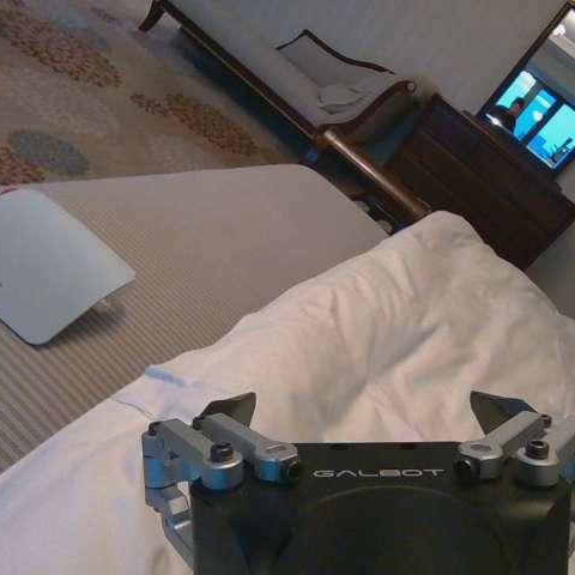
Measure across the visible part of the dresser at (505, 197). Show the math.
Physical size ~ 109.2 cm
Edge pixels: (411, 130), (558, 234)
Apparent size = sqrt((558 - 411)**2 + (234 - 130)**2) = 180 px
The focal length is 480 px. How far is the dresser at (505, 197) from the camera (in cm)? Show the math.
Distance from the camera = focal length * physical size / apparent size = 480 * 109.2 / 180 = 291.2 cm
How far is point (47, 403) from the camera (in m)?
0.493
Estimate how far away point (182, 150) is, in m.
2.200
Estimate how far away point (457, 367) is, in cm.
74.7
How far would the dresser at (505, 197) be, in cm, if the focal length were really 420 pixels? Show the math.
Distance from the camera = focal length * physical size / apparent size = 420 * 109.2 / 180 = 254.8 cm
